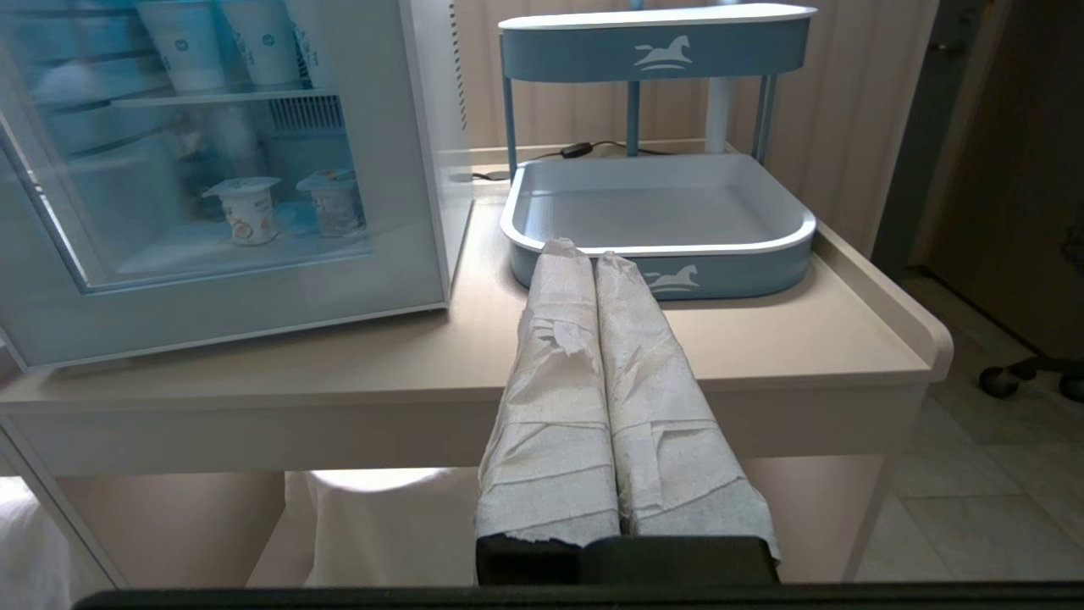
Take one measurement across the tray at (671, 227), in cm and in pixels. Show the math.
True size ≈ 32.9 cm
Endpoints: (504, 233), (816, 222)
Size in pixels = √((816 − 504)² + (233 − 222)²) = 312 px
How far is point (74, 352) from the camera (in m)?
0.528
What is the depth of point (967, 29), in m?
1.869
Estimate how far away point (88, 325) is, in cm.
52.4
